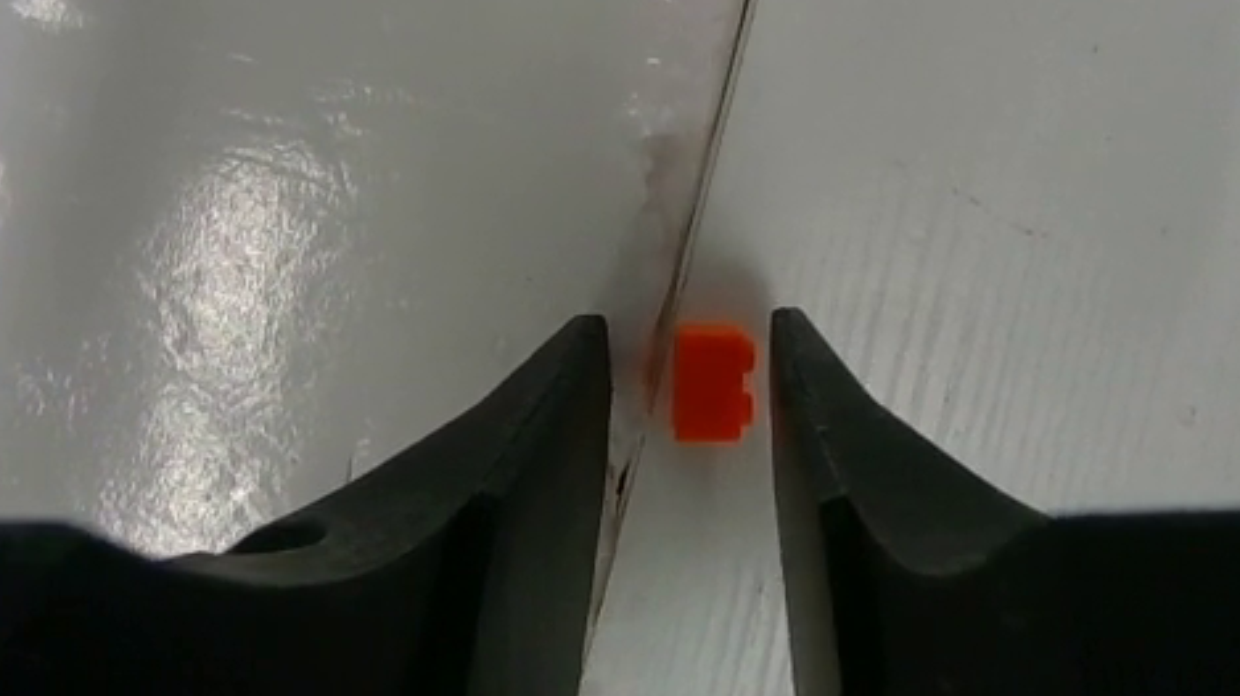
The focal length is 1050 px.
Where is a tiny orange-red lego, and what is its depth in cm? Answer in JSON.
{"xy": [712, 382], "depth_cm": 15.1}
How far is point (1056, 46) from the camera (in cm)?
15.9
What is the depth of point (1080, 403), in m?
0.164
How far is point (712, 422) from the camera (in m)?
0.151
